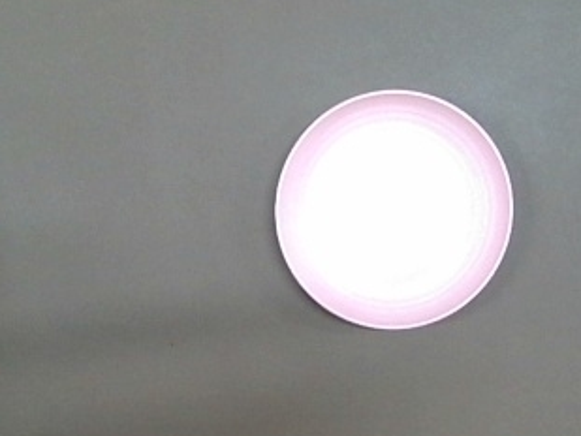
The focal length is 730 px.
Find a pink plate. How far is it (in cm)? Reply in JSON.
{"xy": [393, 202], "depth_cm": 61.8}
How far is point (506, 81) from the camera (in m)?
0.61
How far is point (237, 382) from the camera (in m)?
0.66
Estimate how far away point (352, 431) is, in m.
0.66
